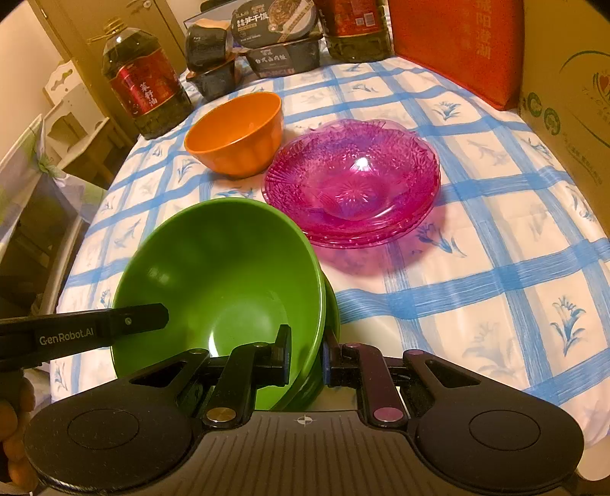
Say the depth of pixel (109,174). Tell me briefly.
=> The camera sees pixel (109,174) at a depth of 1.318 m.
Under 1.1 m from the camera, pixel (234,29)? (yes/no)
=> Yes.
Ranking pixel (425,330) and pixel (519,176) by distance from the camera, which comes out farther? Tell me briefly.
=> In this photo, of pixel (425,330) and pixel (519,176), the more distant one is pixel (519,176).
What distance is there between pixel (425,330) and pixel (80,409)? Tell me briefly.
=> Measured in 3D, the distance from pixel (425,330) to pixel (80,409) is 0.235 m.
